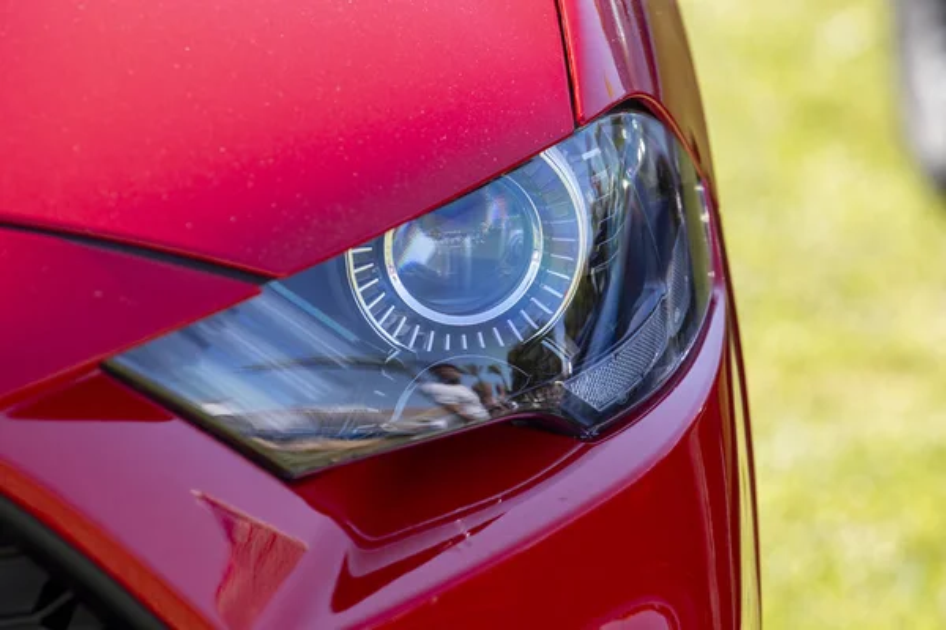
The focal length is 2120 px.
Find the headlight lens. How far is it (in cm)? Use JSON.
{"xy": [462, 312], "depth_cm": 138.6}
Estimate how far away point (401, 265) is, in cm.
136.8
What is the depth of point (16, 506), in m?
1.285
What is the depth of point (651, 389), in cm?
142.7
